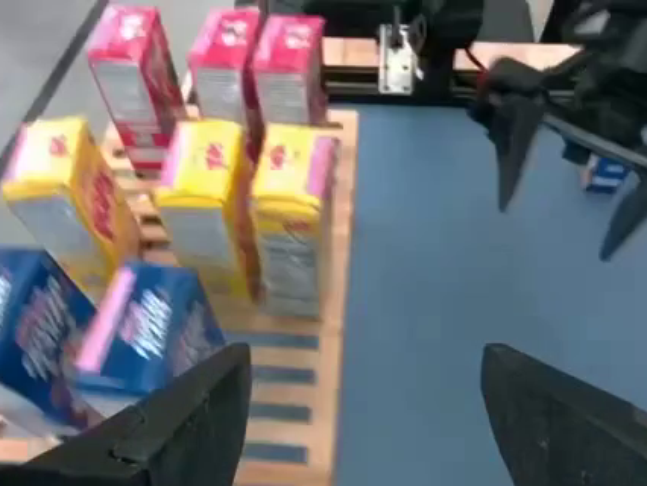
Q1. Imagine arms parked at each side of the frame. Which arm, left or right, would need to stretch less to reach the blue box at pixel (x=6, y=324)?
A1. left

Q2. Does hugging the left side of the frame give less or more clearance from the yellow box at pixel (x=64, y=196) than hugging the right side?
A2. less

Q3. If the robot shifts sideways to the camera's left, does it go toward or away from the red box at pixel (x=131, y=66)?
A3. toward

